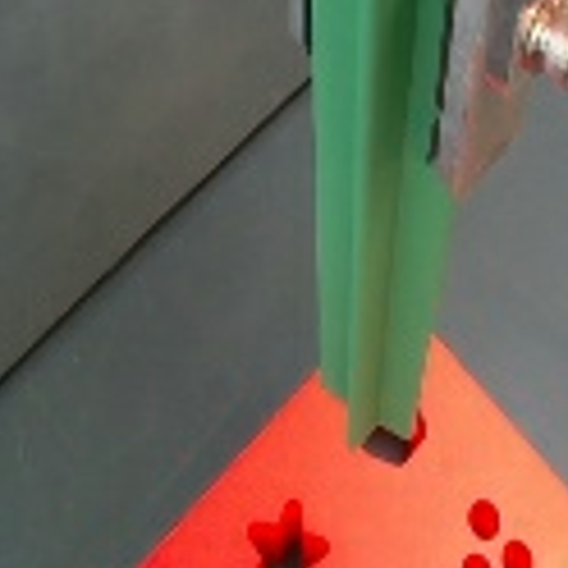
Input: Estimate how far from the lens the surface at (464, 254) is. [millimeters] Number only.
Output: 453
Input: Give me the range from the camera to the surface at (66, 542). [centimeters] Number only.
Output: 39.4
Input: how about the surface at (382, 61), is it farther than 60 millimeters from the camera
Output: Yes
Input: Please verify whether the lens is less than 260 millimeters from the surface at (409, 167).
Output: Yes
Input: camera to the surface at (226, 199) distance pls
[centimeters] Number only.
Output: 47.6
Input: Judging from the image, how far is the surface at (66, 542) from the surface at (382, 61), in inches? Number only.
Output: 12.7
